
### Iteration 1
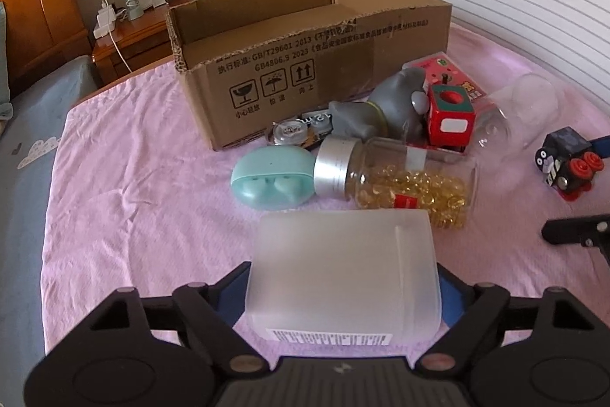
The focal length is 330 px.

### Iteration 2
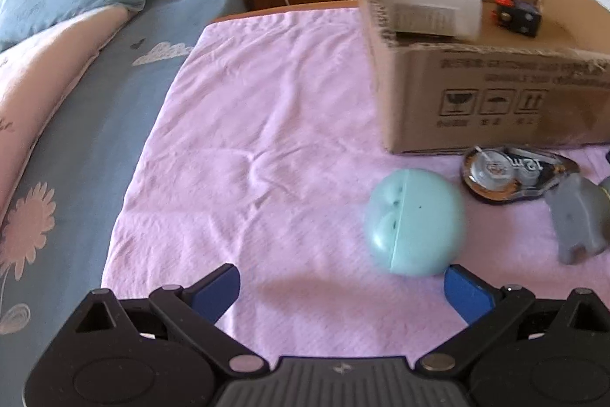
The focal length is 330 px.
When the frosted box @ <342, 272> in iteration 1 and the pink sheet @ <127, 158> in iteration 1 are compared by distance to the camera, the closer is the frosted box.
